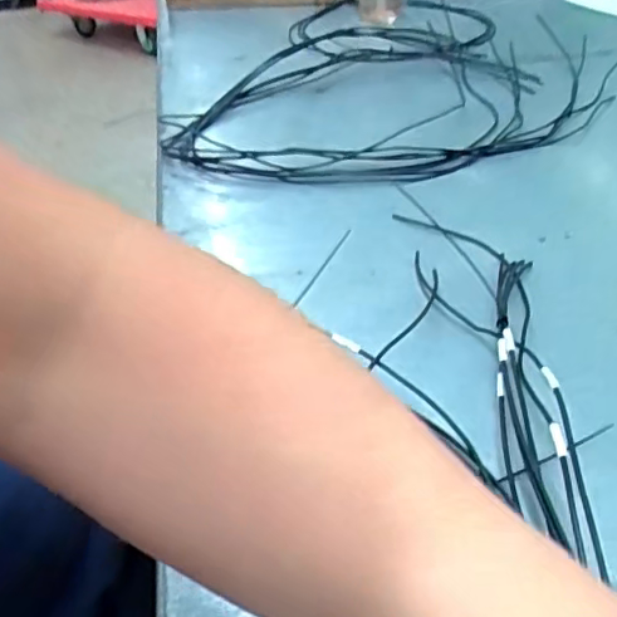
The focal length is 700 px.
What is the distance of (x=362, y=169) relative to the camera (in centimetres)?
67.9

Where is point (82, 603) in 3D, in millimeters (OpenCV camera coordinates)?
(-117, 152, 364)

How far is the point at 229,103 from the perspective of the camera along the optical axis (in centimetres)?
84.5

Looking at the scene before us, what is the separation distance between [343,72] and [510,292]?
0.515 metres

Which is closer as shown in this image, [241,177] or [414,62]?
[241,177]

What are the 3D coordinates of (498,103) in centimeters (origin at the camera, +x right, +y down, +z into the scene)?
(23.1, -24.9, 85.7)

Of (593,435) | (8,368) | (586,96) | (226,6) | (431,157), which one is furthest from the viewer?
(226,6)

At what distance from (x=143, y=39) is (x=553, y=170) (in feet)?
6.202

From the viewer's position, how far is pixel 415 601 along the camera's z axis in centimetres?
17.7

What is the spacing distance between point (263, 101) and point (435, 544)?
0.745 meters

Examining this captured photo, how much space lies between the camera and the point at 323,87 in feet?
2.891

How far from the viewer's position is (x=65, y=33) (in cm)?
256.0

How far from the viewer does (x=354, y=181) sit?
0.673 m

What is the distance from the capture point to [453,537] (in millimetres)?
185

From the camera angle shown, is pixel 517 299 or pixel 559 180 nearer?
pixel 517 299

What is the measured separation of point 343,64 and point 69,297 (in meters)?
0.797

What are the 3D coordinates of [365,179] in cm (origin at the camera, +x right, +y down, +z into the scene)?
(5.4, -12.4, 67.4)

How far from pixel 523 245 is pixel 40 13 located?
2563mm

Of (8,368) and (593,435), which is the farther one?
(593,435)

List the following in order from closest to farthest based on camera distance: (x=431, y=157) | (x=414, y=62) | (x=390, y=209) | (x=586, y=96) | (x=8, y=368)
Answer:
(x=8, y=368) → (x=390, y=209) → (x=431, y=157) → (x=586, y=96) → (x=414, y=62)

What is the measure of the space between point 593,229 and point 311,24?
2.385 feet

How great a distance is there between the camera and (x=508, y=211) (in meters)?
0.623

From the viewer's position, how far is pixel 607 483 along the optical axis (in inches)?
14.63
